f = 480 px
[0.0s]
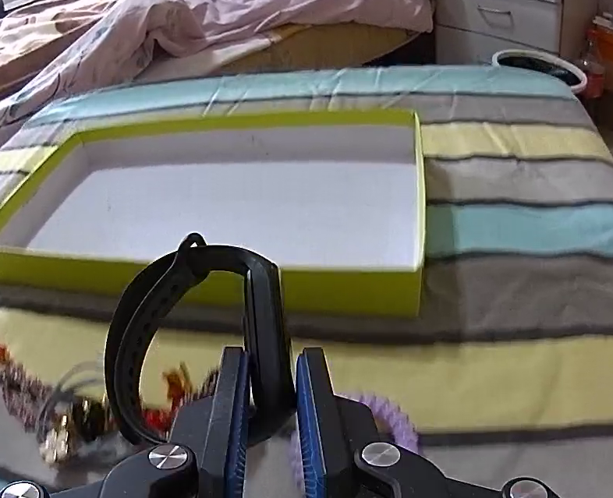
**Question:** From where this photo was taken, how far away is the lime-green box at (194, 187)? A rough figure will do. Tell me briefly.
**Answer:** 332 mm or so.

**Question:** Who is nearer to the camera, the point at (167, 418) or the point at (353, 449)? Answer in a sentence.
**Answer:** The nearer one is the point at (353, 449).

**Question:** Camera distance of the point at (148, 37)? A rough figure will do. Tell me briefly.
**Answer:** Roughly 829 mm.

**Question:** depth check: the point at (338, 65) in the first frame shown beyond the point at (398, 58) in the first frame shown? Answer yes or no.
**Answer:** no

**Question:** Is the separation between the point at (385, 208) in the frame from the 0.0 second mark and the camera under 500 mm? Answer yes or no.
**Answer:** yes

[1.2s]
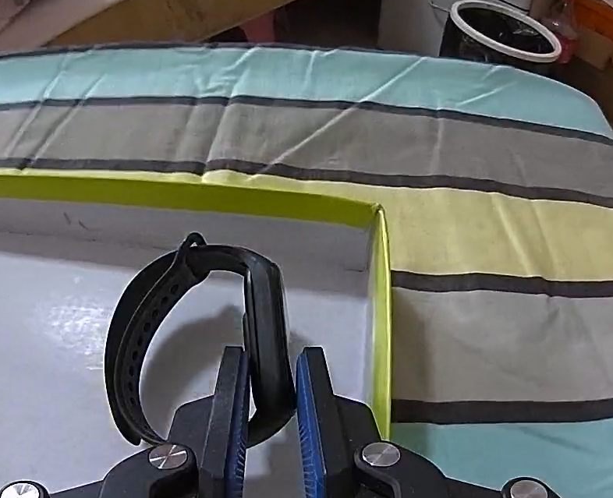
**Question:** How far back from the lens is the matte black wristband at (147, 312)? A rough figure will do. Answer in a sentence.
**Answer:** It's about 139 mm away.

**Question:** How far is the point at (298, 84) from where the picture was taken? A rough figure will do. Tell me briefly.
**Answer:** Approximately 249 mm.

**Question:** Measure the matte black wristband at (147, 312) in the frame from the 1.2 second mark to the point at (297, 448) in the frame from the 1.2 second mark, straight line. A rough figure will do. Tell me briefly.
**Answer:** roughly 62 mm

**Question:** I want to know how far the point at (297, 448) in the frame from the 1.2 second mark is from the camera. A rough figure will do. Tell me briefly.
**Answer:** Somewhere near 137 mm.

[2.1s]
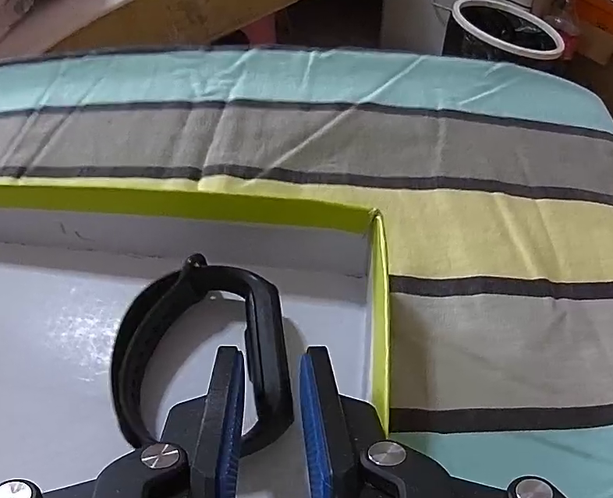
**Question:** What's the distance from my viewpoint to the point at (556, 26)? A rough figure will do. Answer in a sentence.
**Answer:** The camera is 979 mm from the point at (556, 26).

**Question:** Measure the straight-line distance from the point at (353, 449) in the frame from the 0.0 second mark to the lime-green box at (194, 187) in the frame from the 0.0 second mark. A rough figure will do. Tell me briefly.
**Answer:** About 280 mm, straight-line.

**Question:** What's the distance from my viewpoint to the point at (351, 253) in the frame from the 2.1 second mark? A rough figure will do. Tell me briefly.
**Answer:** Looks like 160 mm.

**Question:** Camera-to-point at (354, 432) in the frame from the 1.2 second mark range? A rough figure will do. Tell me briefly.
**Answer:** About 87 mm.

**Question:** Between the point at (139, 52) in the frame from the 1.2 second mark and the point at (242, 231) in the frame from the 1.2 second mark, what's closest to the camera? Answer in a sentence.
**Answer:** The point at (242, 231) in the frame from the 1.2 second mark is closer to the camera.

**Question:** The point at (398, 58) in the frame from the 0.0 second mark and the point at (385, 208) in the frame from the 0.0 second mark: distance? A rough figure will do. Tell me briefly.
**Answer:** About 1197 mm, straight-line.

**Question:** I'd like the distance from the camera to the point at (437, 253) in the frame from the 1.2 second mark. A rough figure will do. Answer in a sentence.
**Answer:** It's about 185 mm away.

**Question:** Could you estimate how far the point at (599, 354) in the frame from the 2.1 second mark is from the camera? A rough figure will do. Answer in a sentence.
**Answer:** That's 152 mm.

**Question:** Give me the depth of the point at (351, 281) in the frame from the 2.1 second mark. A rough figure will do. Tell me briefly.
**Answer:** About 168 mm.

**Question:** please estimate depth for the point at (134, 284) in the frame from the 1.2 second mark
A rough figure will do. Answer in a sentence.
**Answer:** That's 141 mm.

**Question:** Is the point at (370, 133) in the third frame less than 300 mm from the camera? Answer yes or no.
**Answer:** yes

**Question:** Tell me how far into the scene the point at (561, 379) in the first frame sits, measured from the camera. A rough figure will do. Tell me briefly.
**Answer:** Somewhere near 191 mm.

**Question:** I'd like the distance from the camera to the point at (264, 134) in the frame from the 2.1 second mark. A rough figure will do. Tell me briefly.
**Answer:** Depth: 223 mm.

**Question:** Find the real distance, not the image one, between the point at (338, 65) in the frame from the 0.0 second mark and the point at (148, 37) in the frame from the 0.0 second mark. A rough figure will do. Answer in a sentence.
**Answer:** I get 502 mm.

